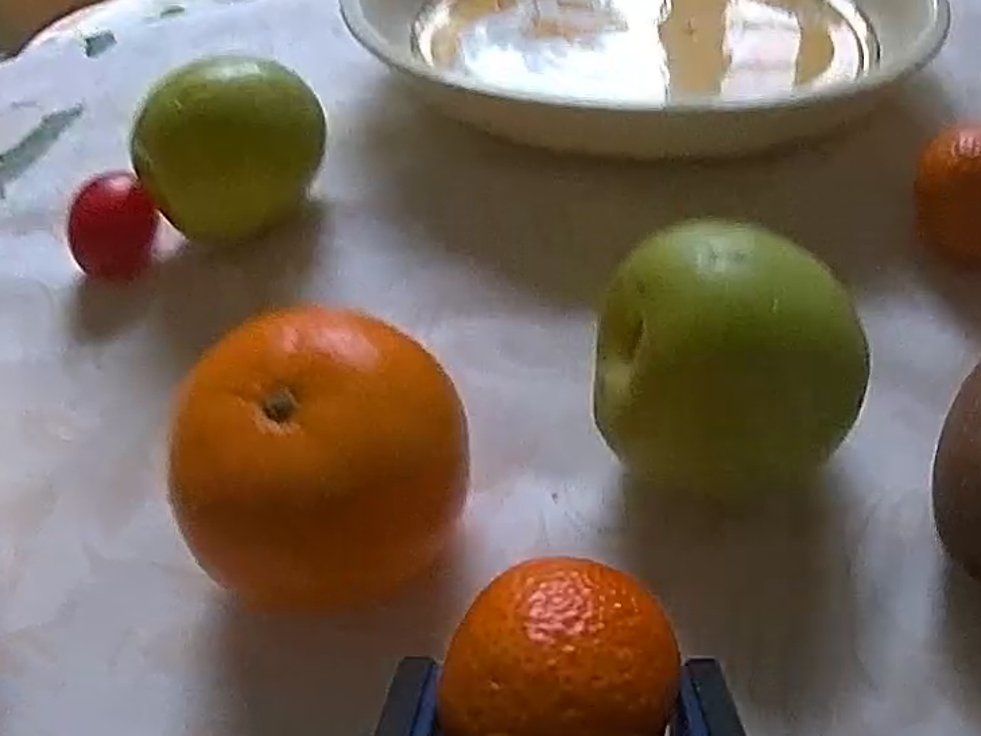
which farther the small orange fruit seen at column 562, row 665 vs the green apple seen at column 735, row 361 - The green apple.
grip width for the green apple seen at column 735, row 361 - 5 cm.
